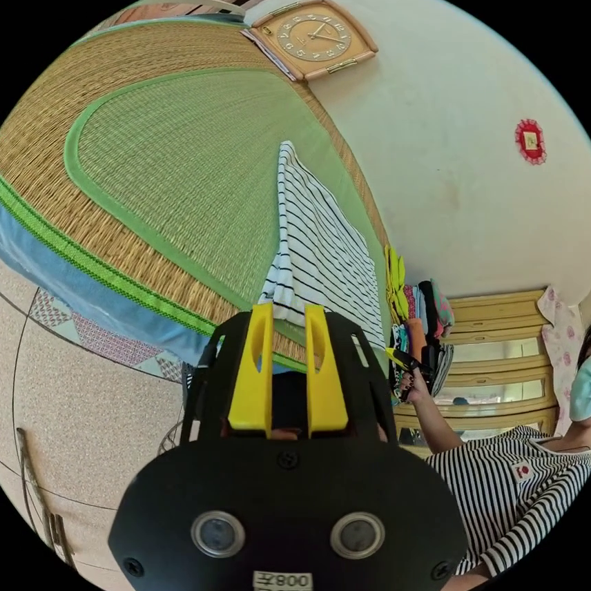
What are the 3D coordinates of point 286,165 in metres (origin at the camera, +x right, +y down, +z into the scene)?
(-0.014, -0.238, 0.313)

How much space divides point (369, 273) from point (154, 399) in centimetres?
84.0

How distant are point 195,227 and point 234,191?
0.083 meters

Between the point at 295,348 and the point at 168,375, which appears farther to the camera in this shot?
the point at 168,375

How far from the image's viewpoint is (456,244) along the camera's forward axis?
1.032 m

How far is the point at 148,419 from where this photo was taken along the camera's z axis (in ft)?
1.472

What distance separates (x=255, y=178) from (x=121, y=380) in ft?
2.178

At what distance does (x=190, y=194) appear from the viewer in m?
0.170

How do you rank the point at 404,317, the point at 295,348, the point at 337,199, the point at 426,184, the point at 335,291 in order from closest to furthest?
the point at 295,348 → the point at 335,291 → the point at 337,199 → the point at 426,184 → the point at 404,317

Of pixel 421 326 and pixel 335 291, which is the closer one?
pixel 335 291

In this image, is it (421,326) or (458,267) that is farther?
(458,267)

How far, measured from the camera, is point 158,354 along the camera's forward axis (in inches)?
21.04

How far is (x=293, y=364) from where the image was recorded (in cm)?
25.7

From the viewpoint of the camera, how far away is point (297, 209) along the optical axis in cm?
31.5

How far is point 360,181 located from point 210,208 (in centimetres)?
83.5

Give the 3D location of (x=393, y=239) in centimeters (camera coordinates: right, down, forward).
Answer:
(65.7, -38.0, 118.9)

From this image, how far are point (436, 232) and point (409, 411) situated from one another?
4.593ft

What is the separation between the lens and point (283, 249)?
10.21 inches

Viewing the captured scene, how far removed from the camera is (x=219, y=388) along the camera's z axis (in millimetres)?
68

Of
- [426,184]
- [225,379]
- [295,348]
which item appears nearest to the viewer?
[225,379]

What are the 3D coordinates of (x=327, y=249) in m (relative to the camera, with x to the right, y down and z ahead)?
(0.066, -0.095, 0.391)

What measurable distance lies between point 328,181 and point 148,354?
0.766 m

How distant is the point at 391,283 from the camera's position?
0.940 meters
